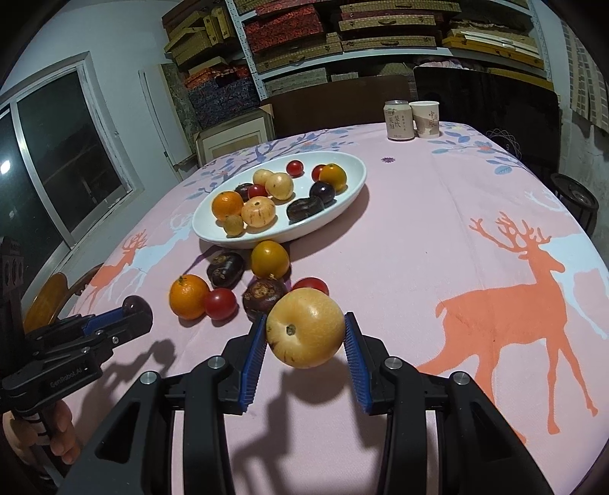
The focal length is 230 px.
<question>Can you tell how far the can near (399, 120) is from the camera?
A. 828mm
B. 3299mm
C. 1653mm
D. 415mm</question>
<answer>D</answer>
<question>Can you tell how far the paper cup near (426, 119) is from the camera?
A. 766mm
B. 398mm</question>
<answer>B</answer>
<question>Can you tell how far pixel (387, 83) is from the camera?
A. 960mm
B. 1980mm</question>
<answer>A</answer>
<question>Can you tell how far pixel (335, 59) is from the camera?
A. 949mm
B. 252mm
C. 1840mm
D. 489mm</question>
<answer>A</answer>
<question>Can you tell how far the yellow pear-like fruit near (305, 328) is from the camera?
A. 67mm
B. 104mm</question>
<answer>B</answer>
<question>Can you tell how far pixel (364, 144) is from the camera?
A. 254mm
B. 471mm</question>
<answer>B</answer>
